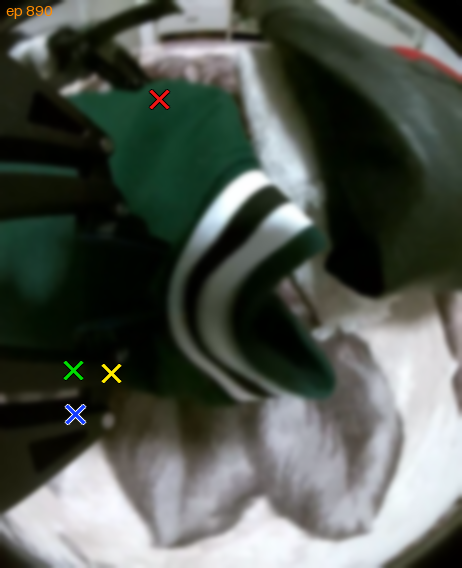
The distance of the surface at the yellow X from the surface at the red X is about 18.4 cm.
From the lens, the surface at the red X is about 12.3 cm away.
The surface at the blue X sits 5.5 cm from the camera.
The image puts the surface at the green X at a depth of 5.3 cm.
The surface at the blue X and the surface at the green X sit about 2.0 cm from each other.
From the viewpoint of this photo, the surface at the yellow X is 7.0 cm away.
